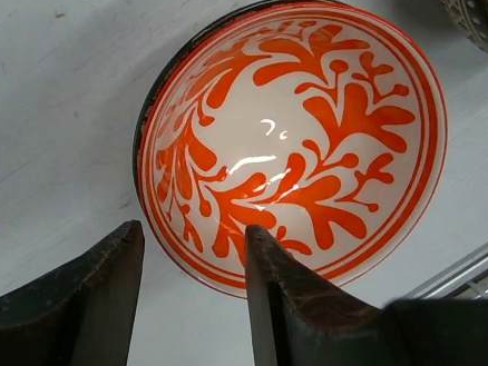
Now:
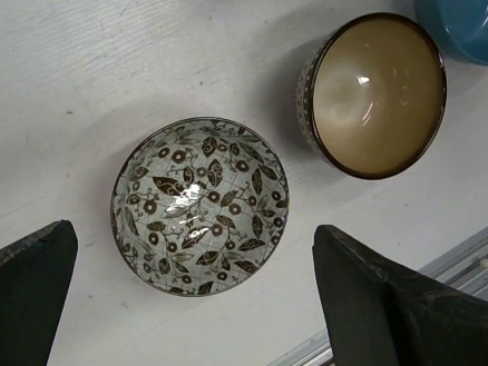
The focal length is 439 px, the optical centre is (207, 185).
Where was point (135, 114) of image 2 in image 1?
[163, 3]
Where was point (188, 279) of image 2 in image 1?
hidden
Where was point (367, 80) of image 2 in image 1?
out of view
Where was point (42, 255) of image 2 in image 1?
on the gripper
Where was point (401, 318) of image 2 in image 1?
on the gripper
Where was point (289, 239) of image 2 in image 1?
hidden
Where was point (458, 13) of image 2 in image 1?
out of view
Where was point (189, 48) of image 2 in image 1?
out of view
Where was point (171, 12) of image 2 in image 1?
out of view
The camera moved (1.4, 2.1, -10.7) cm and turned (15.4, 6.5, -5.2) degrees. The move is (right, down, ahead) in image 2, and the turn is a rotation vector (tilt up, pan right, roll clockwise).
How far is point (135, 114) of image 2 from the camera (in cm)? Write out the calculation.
Same point in image 1: (163, 3)
Lens distortion: small
Corrected for the turn = (163, 3) rotated by (-15.4, -6.5, 5.2) degrees = (127, 123)
Disparity in y = 123 - 114 = 9 px, too small to triangulate
Estimated depth ≈ 30.9 cm
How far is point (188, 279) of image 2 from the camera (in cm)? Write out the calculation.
Same point in image 1: hidden, so can't triangulate
Estimated depth ≈ 29.5 cm
